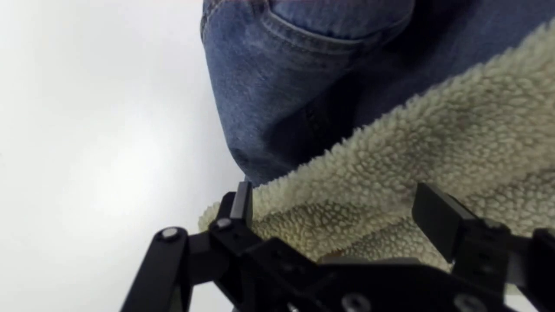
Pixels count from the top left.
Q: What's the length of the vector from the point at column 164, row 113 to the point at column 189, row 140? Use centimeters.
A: 4.3 cm
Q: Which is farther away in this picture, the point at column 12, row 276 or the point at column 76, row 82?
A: the point at column 12, row 276
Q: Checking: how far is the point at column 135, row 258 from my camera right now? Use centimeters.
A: 38.2 cm
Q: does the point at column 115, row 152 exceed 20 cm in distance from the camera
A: yes
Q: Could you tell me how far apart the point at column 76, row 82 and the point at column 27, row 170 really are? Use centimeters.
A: 16.5 cm
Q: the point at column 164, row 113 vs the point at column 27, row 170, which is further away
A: the point at column 27, row 170
